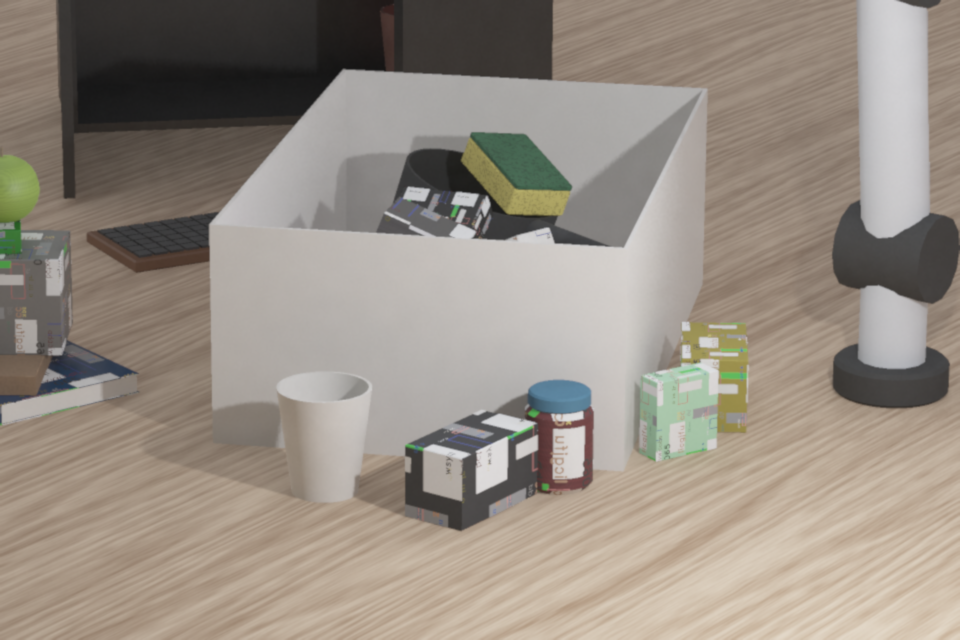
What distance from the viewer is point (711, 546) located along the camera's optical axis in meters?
3.52

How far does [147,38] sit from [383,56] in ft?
1.01

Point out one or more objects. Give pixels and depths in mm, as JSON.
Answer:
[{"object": "box", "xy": [678, 412], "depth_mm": 3722}]

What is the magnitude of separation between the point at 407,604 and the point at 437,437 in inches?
9.52

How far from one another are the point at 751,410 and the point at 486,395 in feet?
1.02

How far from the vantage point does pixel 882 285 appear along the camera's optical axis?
12.659 feet

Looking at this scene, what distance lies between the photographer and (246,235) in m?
3.69

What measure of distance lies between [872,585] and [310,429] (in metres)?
0.54

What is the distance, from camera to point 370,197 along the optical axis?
14.091 ft

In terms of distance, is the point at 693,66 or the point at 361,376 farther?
the point at 693,66

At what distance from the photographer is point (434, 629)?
3328 mm

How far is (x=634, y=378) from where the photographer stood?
3.74 m

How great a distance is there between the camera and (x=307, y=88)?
16.407 feet

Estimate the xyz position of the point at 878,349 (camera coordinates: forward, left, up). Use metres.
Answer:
(3.882, -0.396, -0.029)

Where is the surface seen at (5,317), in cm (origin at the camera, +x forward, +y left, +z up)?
(387.3, 47.1, 0.2)

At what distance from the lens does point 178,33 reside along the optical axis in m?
5.01

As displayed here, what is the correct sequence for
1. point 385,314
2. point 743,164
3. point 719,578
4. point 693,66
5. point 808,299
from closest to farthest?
point 719,578 → point 385,314 → point 808,299 → point 743,164 → point 693,66
